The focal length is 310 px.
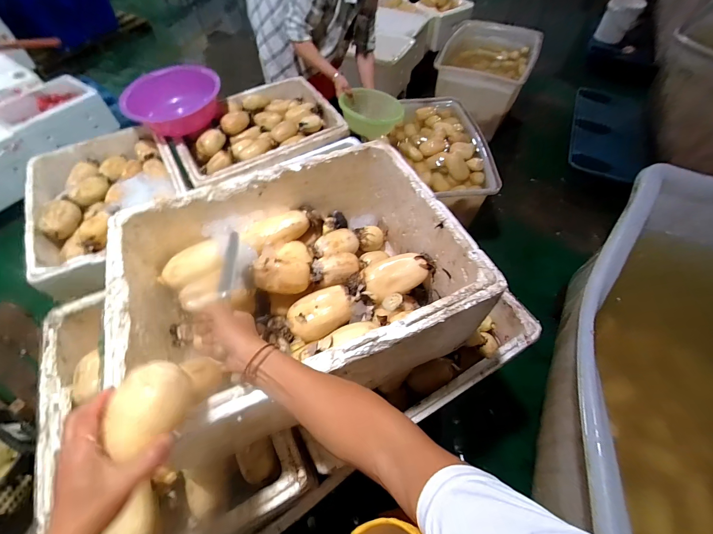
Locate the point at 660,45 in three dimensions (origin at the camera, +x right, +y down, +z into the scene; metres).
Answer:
(1.497, -1.087, 1.533)

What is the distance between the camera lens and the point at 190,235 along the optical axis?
25.50 inches

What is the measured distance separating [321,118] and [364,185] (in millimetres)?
588

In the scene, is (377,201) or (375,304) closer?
(375,304)

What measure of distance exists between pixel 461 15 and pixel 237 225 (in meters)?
2.027

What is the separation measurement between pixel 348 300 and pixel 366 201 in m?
0.290

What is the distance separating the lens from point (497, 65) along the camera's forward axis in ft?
5.820

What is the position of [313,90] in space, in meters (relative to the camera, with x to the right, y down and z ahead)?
(-0.164, -0.675, 1.195)

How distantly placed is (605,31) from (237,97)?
2291 millimetres

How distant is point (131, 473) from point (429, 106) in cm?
167.0

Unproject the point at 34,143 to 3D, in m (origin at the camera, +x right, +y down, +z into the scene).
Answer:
(-1.682, -0.645, 1.643)

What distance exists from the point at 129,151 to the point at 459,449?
6.296 ft

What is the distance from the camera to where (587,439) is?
62.8 centimetres

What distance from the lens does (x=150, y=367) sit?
35.7cm

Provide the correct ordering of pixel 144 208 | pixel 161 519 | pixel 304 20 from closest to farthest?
pixel 144 208
pixel 161 519
pixel 304 20

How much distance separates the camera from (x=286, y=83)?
1.239 m

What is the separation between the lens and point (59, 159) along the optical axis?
1.077 metres

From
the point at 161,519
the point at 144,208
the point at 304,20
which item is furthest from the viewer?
the point at 304,20

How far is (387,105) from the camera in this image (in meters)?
1.242

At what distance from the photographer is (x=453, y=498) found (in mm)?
229

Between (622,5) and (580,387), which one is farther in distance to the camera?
(622,5)

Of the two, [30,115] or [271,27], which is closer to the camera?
[271,27]

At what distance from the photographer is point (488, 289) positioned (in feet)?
1.582
